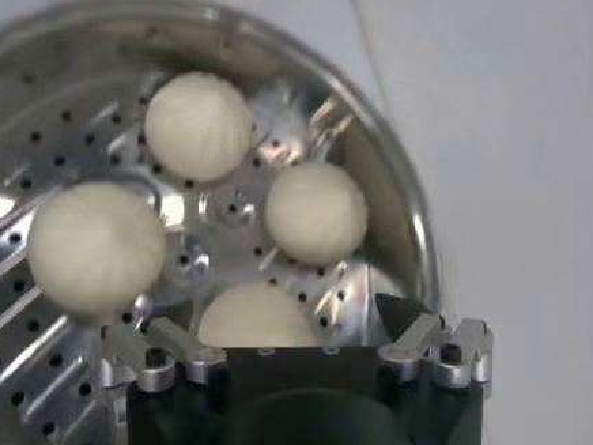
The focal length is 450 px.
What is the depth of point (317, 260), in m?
0.307
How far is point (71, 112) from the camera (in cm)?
30.8
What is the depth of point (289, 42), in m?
0.308
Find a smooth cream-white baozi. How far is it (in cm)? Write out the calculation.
Location: (95, 236)
Edges: (43, 290), (146, 203)
Size in the image = √((146 − 43)² + (290 − 203)²) = 135 px
True size ≈ 7.1 cm
Distance = focal length × true size ÷ size in the image = 450 × 7.1 ÷ 135 = 23.7 cm
